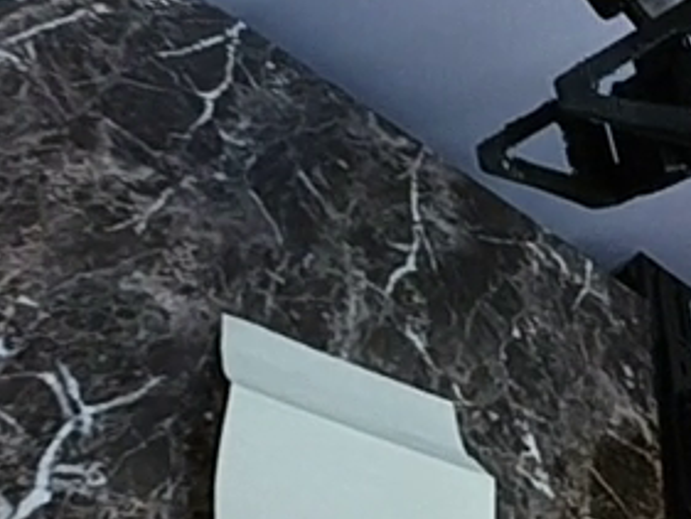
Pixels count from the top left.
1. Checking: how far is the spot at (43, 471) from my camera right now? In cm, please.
approx. 30.6 cm
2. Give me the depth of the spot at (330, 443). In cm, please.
approx. 36.2 cm
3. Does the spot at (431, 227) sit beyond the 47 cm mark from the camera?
yes
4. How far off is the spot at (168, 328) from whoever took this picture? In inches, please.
approx. 15.5 in
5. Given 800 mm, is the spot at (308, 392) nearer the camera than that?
yes
